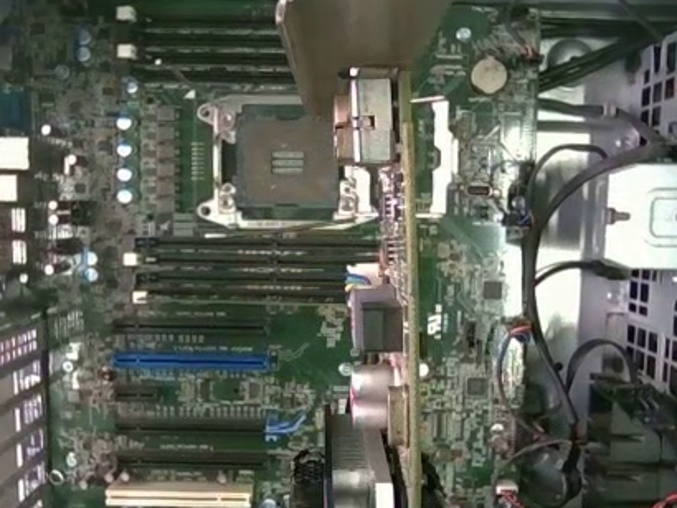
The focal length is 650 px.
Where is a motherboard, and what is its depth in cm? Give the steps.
Position in the image: (202, 244)
Endpoints: (9, 274), (519, 287)
Apparent span = √((519 − 9)² + (287 − 274)²) = 510 px
True span ≈ 29.5 cm
Distance from the camera = focal length × true span ÷ apparent span = 650 × 29.5 ÷ 510 = 37.6 cm
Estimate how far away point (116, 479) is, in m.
0.388
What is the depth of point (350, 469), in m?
0.120
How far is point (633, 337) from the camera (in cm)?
38.5
